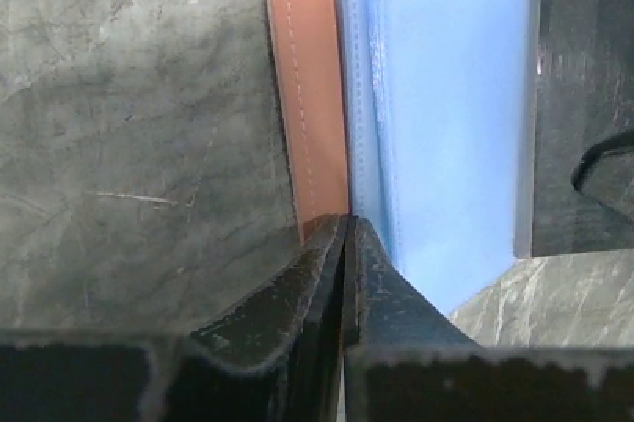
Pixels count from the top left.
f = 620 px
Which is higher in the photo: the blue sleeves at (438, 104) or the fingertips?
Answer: the blue sleeves at (438, 104)
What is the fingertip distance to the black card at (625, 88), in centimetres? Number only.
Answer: 7.8
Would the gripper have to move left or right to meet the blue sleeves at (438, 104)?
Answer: right
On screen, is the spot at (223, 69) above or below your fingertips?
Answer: above
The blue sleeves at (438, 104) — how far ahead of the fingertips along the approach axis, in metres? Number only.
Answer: 0.021
